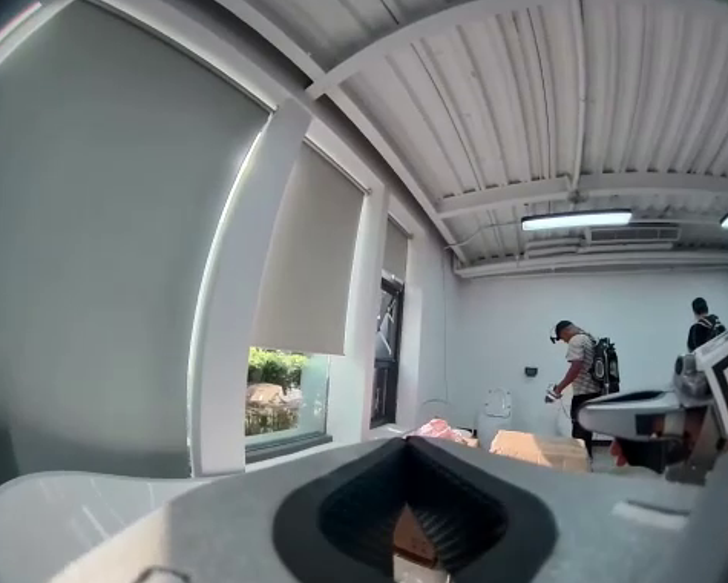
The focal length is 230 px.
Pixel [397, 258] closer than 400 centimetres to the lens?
Yep

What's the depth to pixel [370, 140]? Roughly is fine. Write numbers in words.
One hundred sixty-seven centimetres

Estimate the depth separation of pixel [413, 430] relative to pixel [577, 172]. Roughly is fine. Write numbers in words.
Sixty-four centimetres

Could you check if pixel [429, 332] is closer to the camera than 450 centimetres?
Yep

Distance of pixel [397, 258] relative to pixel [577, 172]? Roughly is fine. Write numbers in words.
One hundred eighty-nine centimetres

